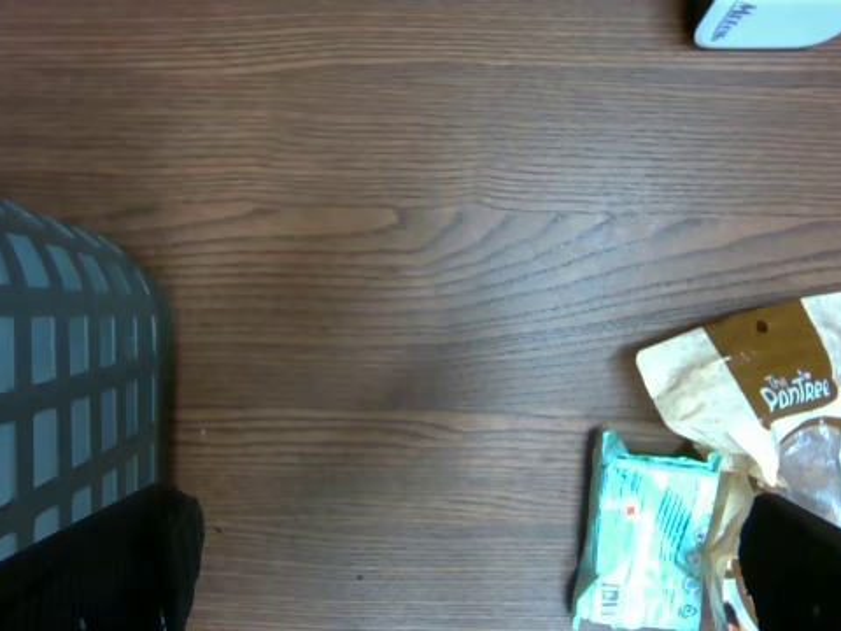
Input: If the camera panned left, would the white barcode scanner's distance from the centre of the view grow?
Output: Yes
Input: If the robot shifts sideways to the camera's right, does it go toward or away from the white barcode scanner?
Output: Toward
Input: The grey basket located at <32, 312> would end up on which side, right or left, if the picture were turned through 180°?
Output: Right
Input: Turned upside down by a half turn, would the image show the grey basket located at <32, 312> in its left half?
Output: No
